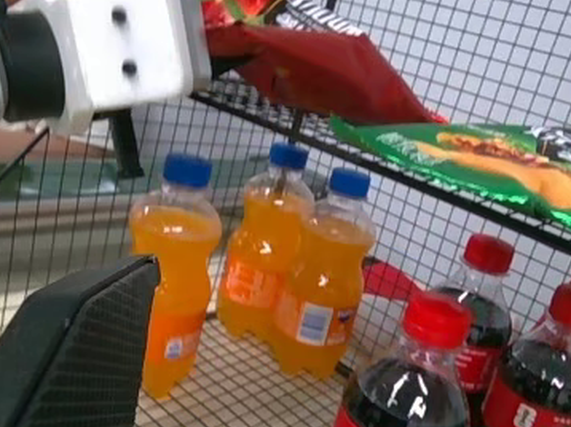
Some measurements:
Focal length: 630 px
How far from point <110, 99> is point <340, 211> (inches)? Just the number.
9.3
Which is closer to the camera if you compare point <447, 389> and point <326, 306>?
point <447, 389>
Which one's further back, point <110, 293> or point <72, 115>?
point <72, 115>
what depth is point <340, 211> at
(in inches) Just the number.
17.9
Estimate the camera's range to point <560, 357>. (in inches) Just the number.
14.0
